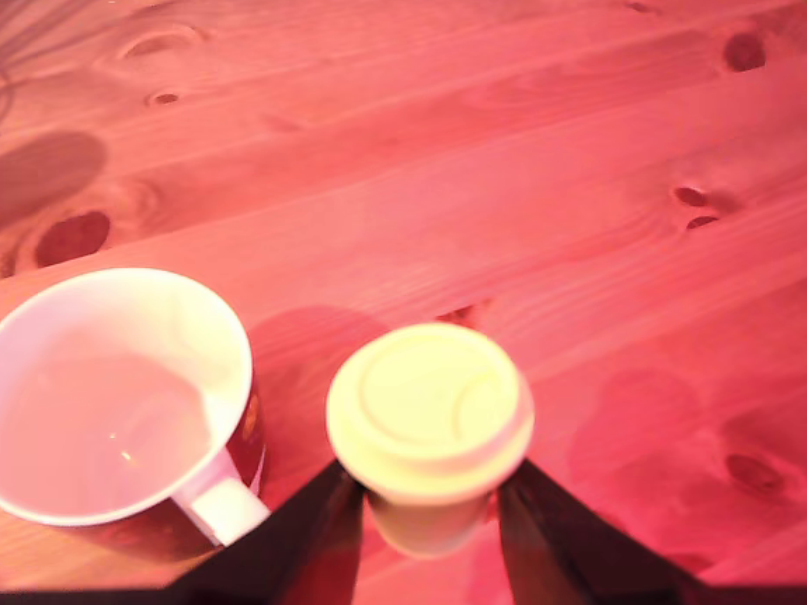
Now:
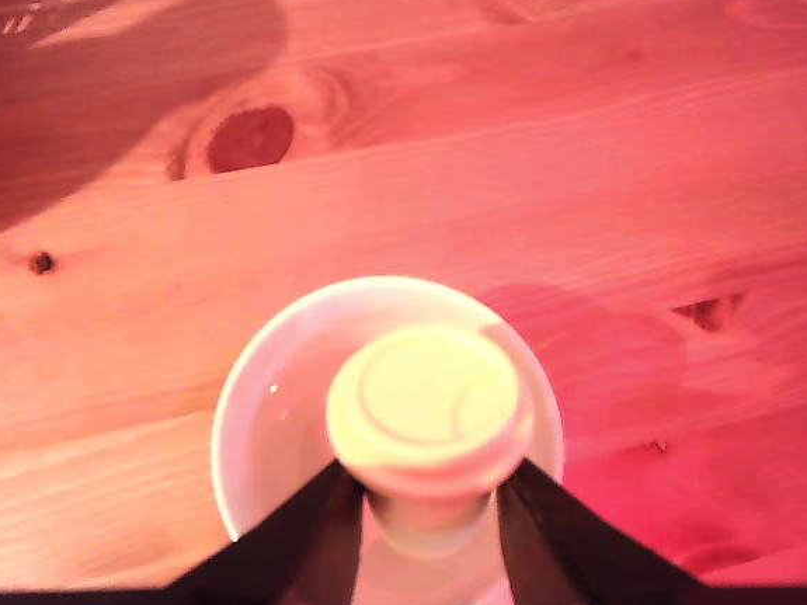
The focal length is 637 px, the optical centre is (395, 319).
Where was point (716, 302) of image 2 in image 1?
[471, 307]
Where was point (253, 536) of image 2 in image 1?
on the gripper
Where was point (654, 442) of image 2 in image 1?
hidden
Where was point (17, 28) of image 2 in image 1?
out of view
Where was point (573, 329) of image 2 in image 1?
[353, 344]
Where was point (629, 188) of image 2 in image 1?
[393, 234]
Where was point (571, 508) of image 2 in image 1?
on the gripper
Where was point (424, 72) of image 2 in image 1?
[221, 172]
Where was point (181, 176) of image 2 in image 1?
[11, 273]
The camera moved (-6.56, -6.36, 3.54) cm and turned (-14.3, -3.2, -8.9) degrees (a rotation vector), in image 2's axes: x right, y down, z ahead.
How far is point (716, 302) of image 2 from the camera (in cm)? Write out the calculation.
Same point in image 1: (471, 307)
Lens distortion: small
With the camera's turn undone = (471, 307) rotated by (14.3, 3.2, 8.9) degrees = (524, 159)
Parallax in x = 524 − 716 = -192 px
Pixels from centre = 524 − 395 = 129 px
Depth = (focal length × move right − pixels from centre × move ahead) / parallax = (637 × (-6.56) − 129 × 3.54) / (-192) = (-4178.72 − 456.66) / (-192) = -4635.38 / (-192) = 24.1 cm
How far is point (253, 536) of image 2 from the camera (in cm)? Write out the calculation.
Same point in image 1: it moves with the camera, so can't triangulate
Estimated depth ≈ 9.4 cm
